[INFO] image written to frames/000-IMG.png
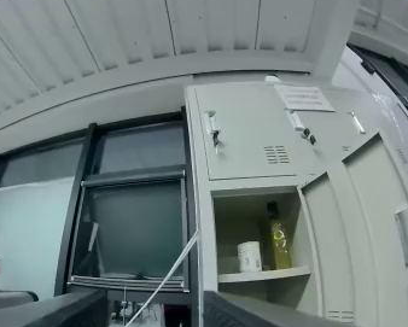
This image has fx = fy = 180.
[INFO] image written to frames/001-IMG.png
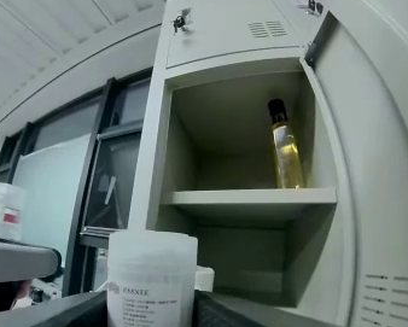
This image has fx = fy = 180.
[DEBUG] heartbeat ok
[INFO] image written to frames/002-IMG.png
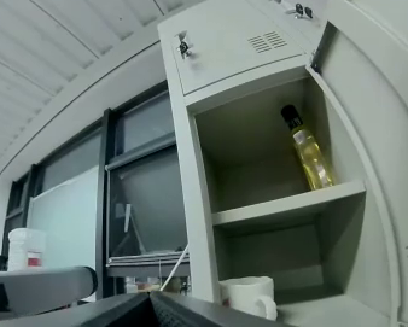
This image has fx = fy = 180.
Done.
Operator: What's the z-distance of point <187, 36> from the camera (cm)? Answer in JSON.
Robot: {"answer_cm": 50}
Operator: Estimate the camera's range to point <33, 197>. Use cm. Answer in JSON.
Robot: {"answer_cm": 183}
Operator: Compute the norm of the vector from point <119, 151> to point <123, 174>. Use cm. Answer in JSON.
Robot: {"answer_cm": 29}
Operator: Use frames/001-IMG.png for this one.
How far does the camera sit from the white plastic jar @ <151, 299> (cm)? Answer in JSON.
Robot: {"answer_cm": 6}
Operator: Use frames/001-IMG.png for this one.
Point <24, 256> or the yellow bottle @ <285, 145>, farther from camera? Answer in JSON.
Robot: {"answer": "yellow bottle @ <285, 145>"}
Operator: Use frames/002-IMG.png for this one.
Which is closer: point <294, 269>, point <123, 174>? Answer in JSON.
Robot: {"answer": "point <294, 269>"}
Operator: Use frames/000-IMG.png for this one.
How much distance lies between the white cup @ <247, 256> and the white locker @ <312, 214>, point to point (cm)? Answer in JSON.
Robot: {"answer_cm": 20}
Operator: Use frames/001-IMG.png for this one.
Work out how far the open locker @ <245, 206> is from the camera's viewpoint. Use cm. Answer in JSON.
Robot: {"answer_cm": 30}
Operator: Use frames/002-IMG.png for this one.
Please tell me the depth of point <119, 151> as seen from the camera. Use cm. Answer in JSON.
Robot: {"answer_cm": 163}
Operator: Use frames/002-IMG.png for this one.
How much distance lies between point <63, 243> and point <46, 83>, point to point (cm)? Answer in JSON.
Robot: {"answer_cm": 177}
